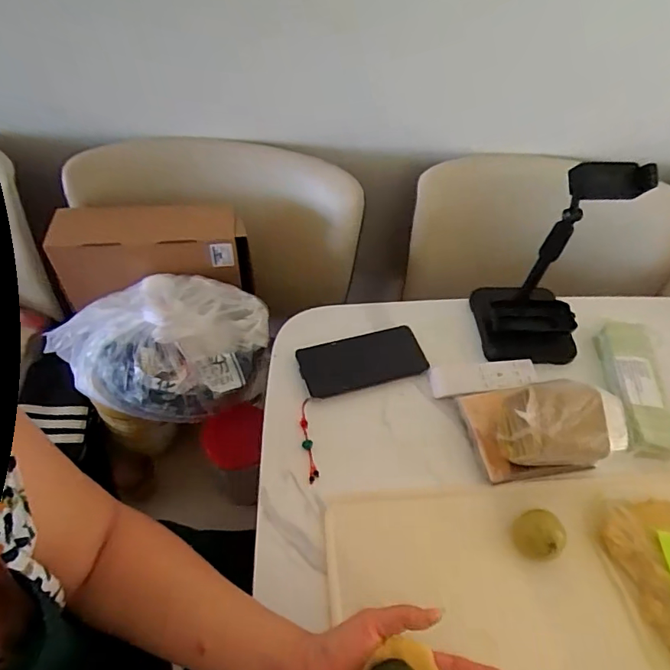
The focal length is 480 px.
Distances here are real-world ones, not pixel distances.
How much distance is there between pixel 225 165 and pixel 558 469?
0.604m

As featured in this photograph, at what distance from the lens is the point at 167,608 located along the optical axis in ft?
1.282

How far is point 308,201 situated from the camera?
0.730 m

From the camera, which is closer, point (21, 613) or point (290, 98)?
point (21, 613)

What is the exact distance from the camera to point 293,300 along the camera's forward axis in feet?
2.599

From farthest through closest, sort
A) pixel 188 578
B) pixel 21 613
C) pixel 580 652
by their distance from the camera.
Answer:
pixel 580 652 > pixel 188 578 > pixel 21 613

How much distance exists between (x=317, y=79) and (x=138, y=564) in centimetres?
55.9

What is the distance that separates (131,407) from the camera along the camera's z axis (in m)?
0.639

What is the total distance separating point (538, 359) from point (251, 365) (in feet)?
1.253

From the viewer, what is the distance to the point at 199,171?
2.348 feet

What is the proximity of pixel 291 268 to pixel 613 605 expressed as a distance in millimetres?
594

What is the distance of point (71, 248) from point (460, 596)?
25.15 inches

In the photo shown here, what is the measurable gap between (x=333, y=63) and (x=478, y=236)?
386mm

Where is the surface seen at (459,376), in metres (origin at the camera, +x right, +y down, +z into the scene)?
(0.157, 0.053, 0.604)

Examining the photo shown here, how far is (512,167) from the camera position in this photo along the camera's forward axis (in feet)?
2.448

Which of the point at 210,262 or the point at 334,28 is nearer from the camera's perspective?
the point at 334,28

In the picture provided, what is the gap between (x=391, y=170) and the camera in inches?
30.12

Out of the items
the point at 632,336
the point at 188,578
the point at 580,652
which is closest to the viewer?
the point at 188,578

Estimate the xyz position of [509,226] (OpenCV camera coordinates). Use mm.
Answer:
(289, -179, 793)

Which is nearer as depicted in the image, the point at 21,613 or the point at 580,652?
the point at 21,613

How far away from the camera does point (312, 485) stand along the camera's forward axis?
0.526 m

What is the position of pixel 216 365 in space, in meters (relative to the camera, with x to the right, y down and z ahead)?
(-0.155, 0.039, 0.626)

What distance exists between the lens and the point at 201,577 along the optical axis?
41.6 centimetres
